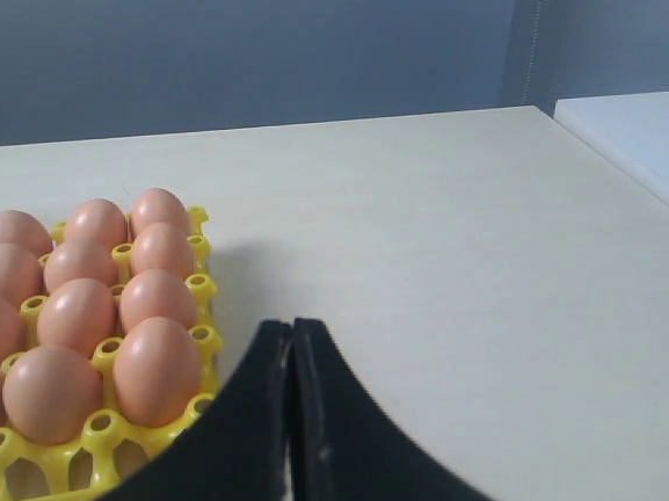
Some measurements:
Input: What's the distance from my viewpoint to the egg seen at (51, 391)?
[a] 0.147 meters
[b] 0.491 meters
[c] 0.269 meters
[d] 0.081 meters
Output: [c] 0.269 meters
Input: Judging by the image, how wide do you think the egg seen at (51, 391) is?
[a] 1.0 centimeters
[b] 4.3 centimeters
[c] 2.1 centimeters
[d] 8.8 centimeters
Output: [b] 4.3 centimeters
